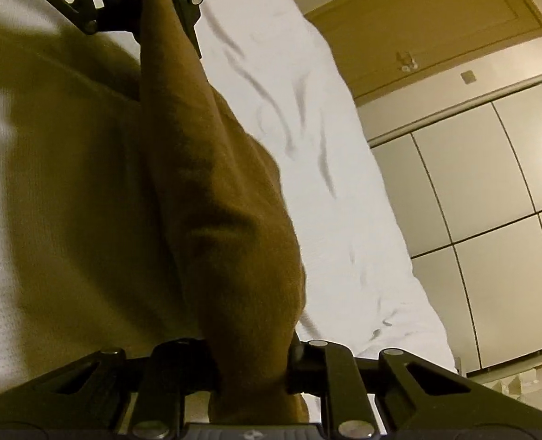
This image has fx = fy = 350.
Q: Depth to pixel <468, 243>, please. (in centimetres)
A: 232.8 centimetres
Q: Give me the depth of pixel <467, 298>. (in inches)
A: 92.1 inches
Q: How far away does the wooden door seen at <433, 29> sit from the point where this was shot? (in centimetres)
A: 226.2 centimetres
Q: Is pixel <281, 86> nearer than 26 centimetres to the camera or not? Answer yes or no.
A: No
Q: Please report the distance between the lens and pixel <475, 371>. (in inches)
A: 92.0 inches
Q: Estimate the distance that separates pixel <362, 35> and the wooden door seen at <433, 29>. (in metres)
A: 0.618 metres
